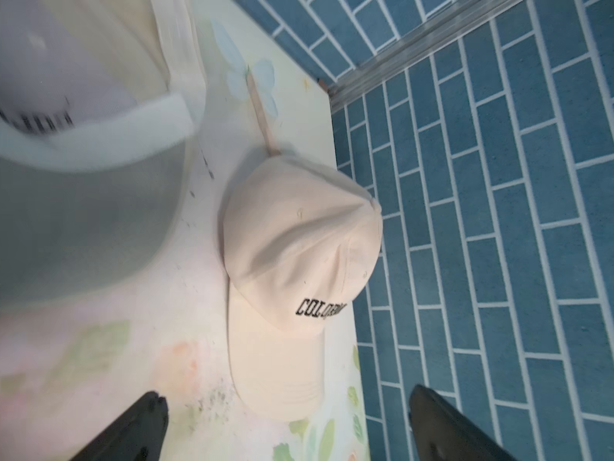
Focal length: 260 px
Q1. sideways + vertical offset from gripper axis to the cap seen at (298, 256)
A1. Right: 1.0 cm, down: 2.4 cm.

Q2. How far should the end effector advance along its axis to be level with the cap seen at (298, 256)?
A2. Approx. 14.2 cm.

